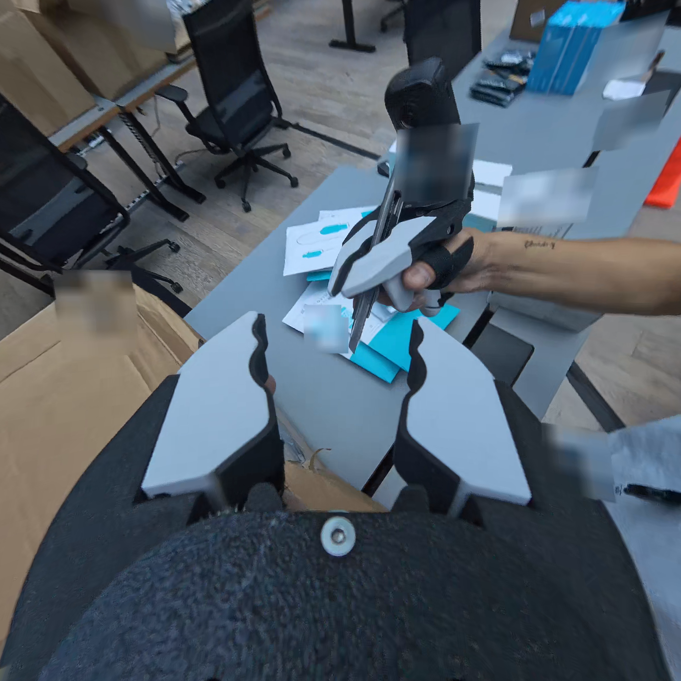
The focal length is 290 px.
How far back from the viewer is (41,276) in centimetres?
225.8

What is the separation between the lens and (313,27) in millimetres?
3297

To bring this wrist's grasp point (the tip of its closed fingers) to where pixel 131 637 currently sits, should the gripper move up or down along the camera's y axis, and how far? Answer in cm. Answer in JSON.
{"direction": "down", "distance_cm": 5.1}

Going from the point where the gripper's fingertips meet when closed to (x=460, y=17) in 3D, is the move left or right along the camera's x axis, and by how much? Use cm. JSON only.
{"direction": "right", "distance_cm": 47.3}

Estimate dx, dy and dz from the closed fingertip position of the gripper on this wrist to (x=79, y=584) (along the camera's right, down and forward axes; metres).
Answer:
(-0.041, 0.050, -0.097)

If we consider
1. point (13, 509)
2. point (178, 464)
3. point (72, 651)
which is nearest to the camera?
point (72, 651)

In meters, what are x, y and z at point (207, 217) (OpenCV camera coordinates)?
(-1.035, -0.953, 2.221)

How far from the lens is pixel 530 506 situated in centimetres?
5.8

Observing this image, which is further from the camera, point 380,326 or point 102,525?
point 380,326

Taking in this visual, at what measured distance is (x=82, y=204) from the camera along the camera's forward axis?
4.803 ft

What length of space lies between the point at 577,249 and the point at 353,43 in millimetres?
3898

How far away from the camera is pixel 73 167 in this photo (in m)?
1.371

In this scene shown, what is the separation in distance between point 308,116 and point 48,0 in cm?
170.5

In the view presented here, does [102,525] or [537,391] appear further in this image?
[537,391]

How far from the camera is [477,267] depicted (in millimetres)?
273

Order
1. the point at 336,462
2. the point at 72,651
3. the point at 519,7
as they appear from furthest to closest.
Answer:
the point at 519,7 → the point at 336,462 → the point at 72,651

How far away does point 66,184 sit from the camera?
4.556 ft

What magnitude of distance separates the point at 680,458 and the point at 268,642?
0.390 m

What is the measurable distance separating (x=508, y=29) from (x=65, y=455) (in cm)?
196.9

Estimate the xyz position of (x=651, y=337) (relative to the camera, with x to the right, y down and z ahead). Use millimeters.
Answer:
(1437, -16, 1319)

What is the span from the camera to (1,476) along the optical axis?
29.6 cm

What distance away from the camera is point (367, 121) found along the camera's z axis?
7.850 feet

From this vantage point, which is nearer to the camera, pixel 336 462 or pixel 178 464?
pixel 178 464

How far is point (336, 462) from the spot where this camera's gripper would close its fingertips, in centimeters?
44.3

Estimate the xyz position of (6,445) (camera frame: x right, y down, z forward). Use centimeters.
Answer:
(-36.5, 11.5, 31.3)

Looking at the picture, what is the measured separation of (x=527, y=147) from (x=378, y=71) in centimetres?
261.4
